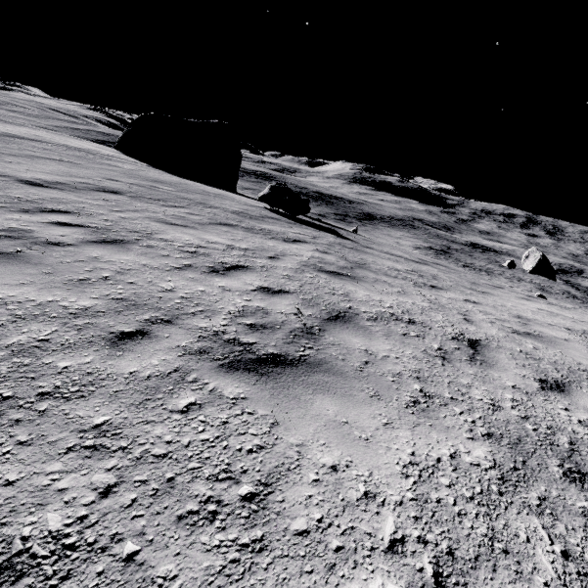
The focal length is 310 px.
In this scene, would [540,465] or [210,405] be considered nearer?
[210,405]

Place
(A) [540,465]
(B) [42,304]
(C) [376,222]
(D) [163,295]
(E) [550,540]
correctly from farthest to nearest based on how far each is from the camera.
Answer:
1. (C) [376,222]
2. (D) [163,295]
3. (B) [42,304]
4. (A) [540,465]
5. (E) [550,540]

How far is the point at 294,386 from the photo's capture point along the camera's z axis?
295 cm

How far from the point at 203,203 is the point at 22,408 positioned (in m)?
11.1

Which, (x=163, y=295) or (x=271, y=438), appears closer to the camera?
(x=271, y=438)

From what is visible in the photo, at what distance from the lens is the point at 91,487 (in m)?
1.74

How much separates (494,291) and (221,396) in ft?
38.0

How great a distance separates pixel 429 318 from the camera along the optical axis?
18.1ft

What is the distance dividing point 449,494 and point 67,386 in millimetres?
2847

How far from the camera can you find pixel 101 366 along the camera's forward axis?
261 centimetres

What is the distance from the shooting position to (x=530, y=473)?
8.44ft

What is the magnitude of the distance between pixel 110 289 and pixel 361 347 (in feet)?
10.5

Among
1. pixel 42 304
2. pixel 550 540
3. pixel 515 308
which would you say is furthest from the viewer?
pixel 515 308

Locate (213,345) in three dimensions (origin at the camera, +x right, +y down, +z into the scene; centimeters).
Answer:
(-83, 53, 325)

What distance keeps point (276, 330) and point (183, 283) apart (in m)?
1.63

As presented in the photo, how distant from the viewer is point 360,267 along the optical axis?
8304mm

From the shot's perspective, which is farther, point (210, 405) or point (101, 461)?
point (210, 405)

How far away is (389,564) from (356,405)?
1.28 m

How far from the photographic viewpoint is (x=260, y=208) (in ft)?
49.6

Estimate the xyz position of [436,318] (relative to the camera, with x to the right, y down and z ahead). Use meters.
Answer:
(2.58, 0.43, 5.65)

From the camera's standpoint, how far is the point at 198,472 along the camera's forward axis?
195cm

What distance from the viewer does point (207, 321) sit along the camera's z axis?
3670 mm

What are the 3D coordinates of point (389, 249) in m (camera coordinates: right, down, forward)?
(4.25, -1.97, 13.83)
